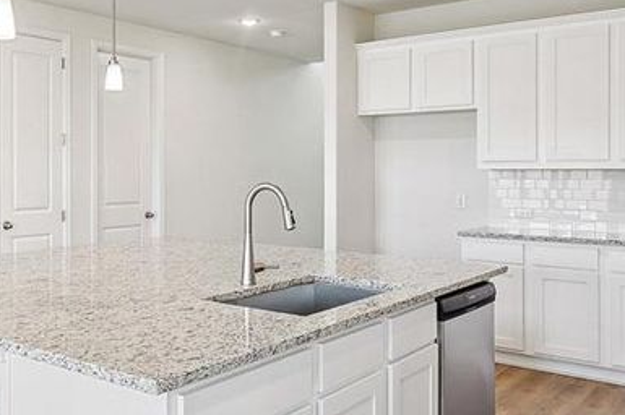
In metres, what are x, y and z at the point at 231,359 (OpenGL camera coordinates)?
(-0.19, -0.34, -1.62)

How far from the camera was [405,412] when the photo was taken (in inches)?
101

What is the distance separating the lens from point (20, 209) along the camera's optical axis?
4.95 metres

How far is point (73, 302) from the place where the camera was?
84.6 inches

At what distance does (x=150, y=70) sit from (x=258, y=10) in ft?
3.95

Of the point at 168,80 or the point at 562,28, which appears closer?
the point at 562,28

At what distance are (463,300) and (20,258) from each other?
1.90 meters

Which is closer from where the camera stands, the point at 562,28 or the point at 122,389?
the point at 122,389

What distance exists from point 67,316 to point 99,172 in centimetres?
395

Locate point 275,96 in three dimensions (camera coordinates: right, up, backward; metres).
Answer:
(-0.45, 1.26, -7.79)

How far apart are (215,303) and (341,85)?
11.4 feet

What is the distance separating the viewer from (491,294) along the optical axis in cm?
319

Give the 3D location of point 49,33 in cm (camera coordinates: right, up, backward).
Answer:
(-203, 135, -508)

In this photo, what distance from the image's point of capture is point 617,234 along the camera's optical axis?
4956 mm

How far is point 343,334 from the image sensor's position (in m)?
2.16

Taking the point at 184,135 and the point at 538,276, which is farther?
the point at 184,135

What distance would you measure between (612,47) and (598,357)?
6.25 ft

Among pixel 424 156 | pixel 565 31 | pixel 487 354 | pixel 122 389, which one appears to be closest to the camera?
pixel 122 389

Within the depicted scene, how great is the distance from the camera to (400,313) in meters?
2.50

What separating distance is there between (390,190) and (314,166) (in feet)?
8.75

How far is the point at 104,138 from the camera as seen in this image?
5.72 meters

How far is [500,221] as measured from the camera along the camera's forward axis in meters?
5.41

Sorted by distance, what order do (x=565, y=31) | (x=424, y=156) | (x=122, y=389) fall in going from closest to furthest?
(x=122, y=389) < (x=565, y=31) < (x=424, y=156)
